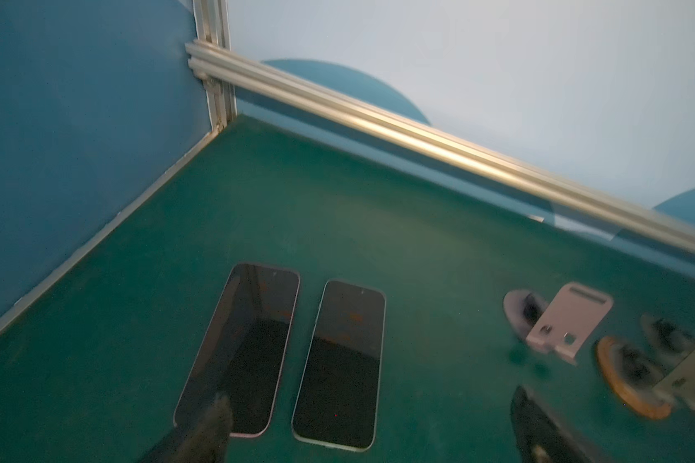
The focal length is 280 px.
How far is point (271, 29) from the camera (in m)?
0.401
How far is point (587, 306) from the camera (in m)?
0.298
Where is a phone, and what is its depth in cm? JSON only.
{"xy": [333, 420], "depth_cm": 23.7}
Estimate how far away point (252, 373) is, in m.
0.241
